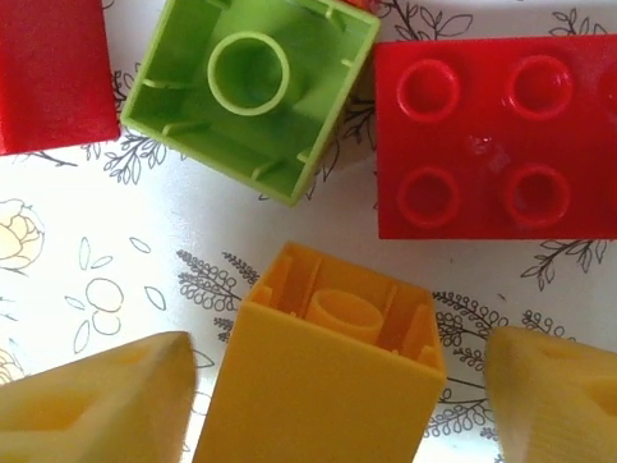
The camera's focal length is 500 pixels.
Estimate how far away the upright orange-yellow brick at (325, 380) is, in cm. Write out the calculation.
True size ≈ 3.0 cm
Opposite edges: (226, 351), (432, 412)
Apparent size = sqrt((432 - 226)^2 + (412 - 351)^2) = 215 px
Distance = focal length * true size / apparent size = 500 * 3.0 / 215 = 7.0 cm
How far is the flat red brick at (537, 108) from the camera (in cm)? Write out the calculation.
True size ≈ 3.1 cm
Opposite edges: (536, 37), (539, 238)
Apparent size = sqrt((539 - 536)^2 + (238 - 37)^2) = 201 px
Distance = focal length * true size / apparent size = 500 * 3.1 / 201 = 7.7 cm
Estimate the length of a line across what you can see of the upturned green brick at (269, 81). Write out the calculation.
True size ≈ 3.1 cm
Opposite edges: (156, 31), (339, 113)
Apparent size = sqrt((339 - 156)^2 + (113 - 31)^2) = 201 px
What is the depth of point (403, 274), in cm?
10.2
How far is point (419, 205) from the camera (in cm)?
8.1
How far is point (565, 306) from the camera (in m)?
0.098
